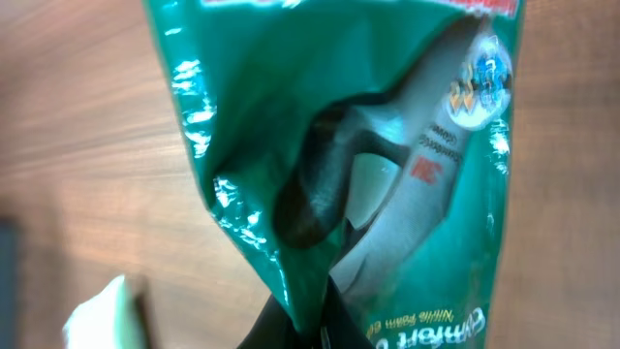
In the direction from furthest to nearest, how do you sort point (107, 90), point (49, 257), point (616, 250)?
point (49, 257)
point (107, 90)
point (616, 250)

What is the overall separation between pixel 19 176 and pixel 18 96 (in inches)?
5.78

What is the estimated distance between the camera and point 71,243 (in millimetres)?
415

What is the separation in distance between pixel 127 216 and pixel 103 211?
0.168 ft

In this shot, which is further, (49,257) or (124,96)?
(49,257)

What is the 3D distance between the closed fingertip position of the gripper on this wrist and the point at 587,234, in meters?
0.164

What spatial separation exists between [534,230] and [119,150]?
41.5 centimetres

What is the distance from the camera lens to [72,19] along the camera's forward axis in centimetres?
47.4

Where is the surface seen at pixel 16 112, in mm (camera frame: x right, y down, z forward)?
(-506, -105, 543)

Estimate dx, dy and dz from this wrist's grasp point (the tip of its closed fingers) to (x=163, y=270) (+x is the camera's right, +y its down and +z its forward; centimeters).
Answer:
(-14.8, 6.6, 22.7)

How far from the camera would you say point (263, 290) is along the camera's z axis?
260 millimetres

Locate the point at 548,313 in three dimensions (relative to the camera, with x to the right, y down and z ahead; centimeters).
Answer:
(13.1, 7.6, 16.9)

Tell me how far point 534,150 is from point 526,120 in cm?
1.8

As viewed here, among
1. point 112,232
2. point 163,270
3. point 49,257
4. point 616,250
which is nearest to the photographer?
point 616,250

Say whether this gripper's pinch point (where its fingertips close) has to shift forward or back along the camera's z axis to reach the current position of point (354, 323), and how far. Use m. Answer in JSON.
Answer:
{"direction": "back", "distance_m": 0.031}

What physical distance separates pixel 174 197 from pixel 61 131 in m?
0.276

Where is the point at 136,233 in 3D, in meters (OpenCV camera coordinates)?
(-0.192, 0.067, 0.350)

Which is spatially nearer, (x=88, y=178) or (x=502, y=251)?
(x=502, y=251)

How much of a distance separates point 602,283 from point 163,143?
368 mm

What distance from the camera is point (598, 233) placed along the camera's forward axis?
0.533ft

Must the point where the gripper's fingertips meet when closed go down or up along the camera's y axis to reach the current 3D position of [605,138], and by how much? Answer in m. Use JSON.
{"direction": "up", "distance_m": 0.053}

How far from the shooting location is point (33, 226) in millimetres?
472

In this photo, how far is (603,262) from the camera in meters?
0.161

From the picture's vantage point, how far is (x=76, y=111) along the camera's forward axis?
44.2 cm

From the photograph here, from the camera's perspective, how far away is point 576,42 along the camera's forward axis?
174mm

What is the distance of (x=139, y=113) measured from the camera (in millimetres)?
368

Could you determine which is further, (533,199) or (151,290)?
(151,290)
